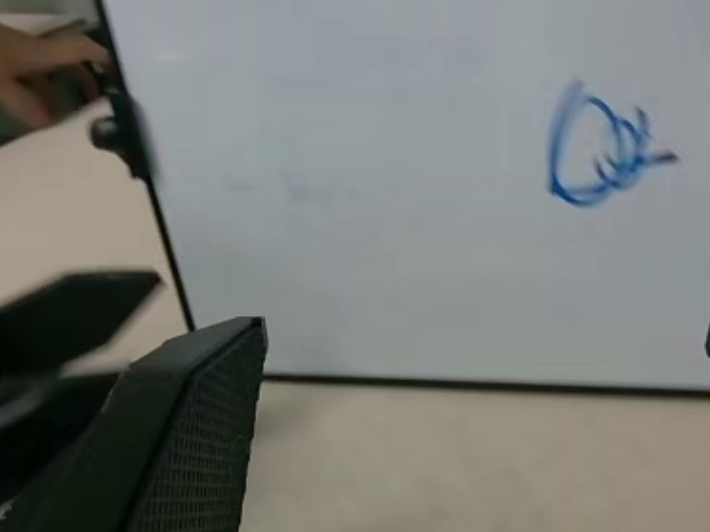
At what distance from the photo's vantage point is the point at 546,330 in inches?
10.56

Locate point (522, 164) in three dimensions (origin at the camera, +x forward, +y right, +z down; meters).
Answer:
(0.242, 0.055, -0.033)

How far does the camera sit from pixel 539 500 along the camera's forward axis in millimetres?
234

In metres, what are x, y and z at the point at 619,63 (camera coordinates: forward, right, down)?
(0.218, 0.078, -0.060)

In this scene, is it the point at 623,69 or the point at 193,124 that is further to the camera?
the point at 193,124

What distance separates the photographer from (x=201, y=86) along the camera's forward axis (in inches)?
10.67

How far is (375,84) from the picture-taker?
24.8 cm

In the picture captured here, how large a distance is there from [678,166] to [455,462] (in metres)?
0.122

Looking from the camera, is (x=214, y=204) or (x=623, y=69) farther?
(x=214, y=204)

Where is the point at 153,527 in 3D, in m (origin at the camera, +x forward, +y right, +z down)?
(0.065, -0.017, 0.022)

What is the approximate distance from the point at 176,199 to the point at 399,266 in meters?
0.091

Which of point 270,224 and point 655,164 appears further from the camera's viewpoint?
point 270,224

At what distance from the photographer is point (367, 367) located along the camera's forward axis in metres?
0.303

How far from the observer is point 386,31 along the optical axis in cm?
23.8

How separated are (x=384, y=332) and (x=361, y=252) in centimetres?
3.5

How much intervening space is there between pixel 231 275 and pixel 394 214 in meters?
0.076

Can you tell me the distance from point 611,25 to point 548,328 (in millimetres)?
107

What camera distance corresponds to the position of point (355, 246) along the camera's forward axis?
280mm

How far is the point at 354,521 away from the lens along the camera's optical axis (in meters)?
0.247

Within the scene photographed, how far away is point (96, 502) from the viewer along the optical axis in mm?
63

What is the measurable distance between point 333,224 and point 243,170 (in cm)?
3.9
